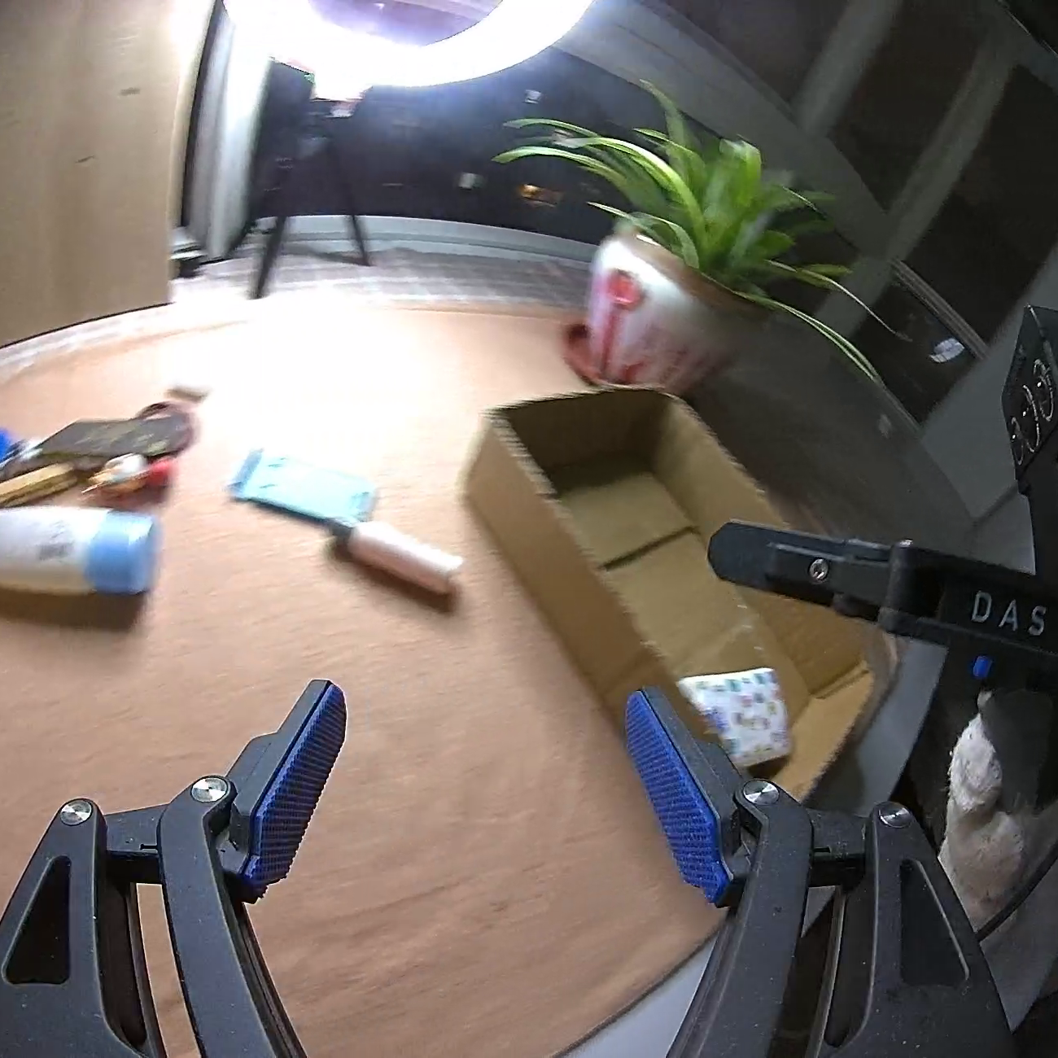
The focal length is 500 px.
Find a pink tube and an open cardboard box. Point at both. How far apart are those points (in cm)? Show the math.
Pink tube: pixel (403, 558), depth ~ 25.0 cm
Open cardboard box: pixel (541, 522), depth ~ 24.6 cm
Gap in the image plane ~ 7.1 cm
Depth gap = 25.0 - 24.6 = 0.4 cm
Distance = sqrt(gap in the image plane**2 + depth gap**2) = sqrt(7.1**2 + 0.4**2) = 7.1 cm
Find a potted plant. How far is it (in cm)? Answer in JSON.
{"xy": [647, 326], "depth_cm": 35.7}
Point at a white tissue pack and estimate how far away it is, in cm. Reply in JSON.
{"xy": [741, 709], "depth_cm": 23.4}
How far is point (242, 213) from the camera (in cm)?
39.1
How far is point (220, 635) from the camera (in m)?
0.211
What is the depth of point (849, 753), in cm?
29.2
